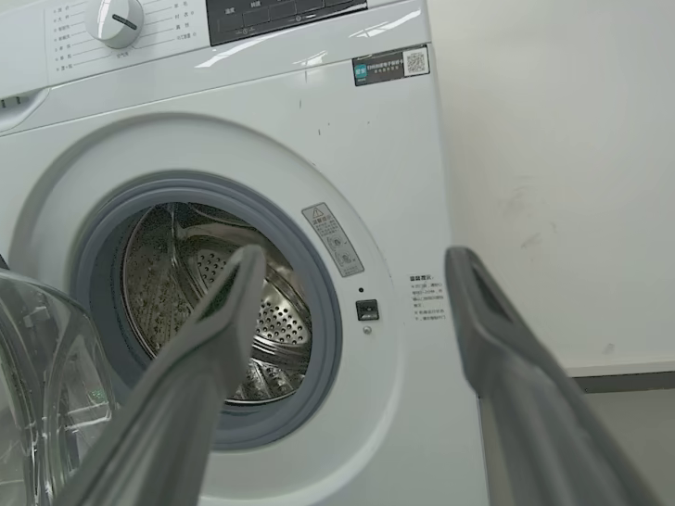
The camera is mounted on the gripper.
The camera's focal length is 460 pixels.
Question: The spot at pixel (303, 65) is how far from the camera?
Answer: Approximately 41.0 centimeters.

Question: The spot at pixel (464, 179) is how far from the camera?
Answer: Approximately 96.3 centimeters.

Question: The spot at pixel (400, 94) is how far from the camera?
Answer: Approximately 39.5 centimeters.

Question: The spot at pixel (572, 174) is how far from the camera?
Answer: Approximately 92.2 centimeters.

